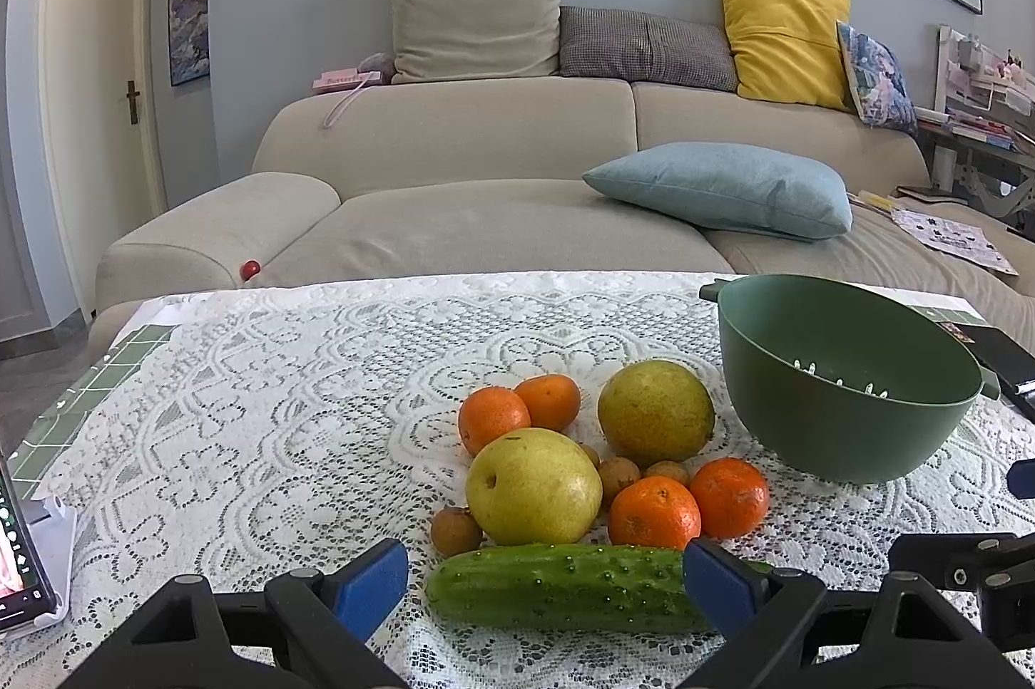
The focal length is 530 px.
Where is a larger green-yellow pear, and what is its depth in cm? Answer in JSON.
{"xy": [656, 411], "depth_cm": 29.0}
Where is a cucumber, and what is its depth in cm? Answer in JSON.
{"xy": [563, 589], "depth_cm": 20.8}
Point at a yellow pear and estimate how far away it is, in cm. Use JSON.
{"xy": [535, 486], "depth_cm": 23.3}
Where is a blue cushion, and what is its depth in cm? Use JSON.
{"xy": [727, 187], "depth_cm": 75.5}
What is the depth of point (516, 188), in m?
0.98
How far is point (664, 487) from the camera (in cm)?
25.1
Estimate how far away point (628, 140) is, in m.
1.19
